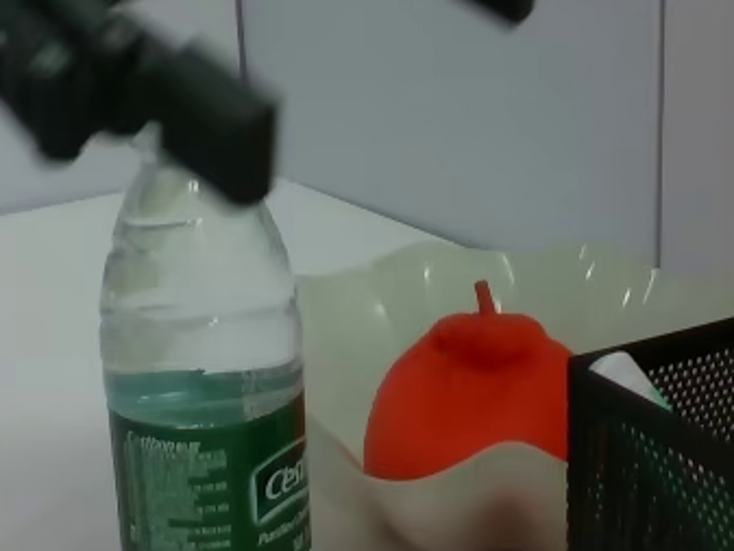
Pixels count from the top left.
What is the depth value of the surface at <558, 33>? Approximately 67.0 centimeters.
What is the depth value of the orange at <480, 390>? Approximately 45.5 centimeters.
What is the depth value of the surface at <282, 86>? Approximately 93.3 centimeters.
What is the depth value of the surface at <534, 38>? Approximately 68.7 centimeters.
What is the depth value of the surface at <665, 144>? Approximately 62.5 centimeters.
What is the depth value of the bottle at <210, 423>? Approximately 37.4 centimeters.
